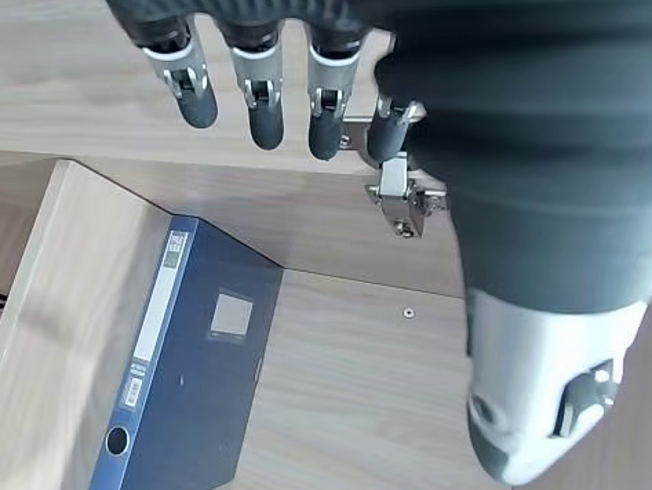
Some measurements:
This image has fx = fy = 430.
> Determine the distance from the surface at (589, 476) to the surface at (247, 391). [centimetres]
40cm.
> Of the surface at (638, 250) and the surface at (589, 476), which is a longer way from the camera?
The surface at (589, 476).
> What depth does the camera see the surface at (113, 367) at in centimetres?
38cm.
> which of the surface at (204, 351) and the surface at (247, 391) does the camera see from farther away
The surface at (247, 391).
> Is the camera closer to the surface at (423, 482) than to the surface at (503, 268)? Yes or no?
No.
